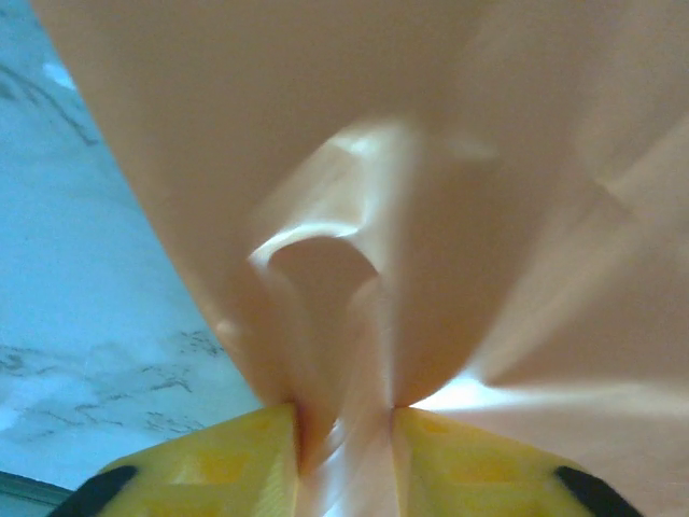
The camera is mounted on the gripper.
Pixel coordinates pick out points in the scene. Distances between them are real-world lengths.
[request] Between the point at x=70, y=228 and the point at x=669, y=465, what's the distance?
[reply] 13.2 cm
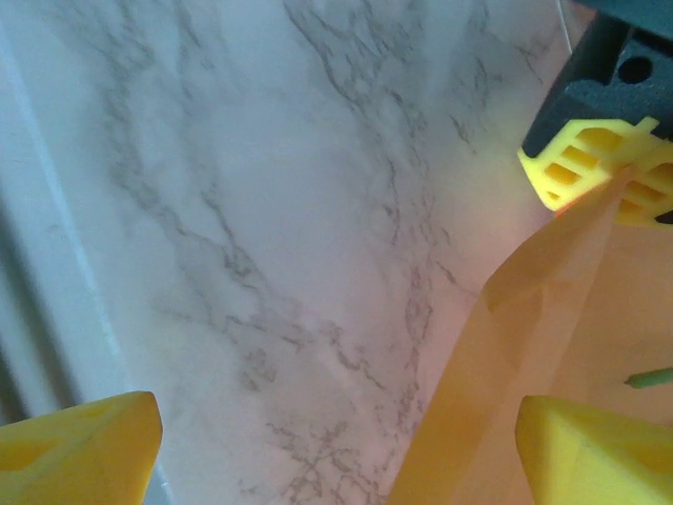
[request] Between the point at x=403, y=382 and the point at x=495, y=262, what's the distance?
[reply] 6.0 cm
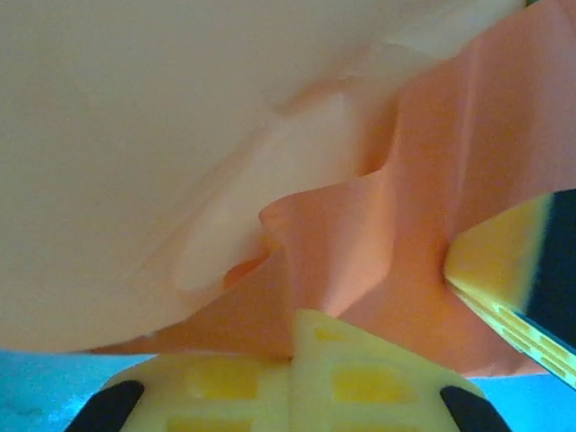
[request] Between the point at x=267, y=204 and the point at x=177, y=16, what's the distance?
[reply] 5.0 cm
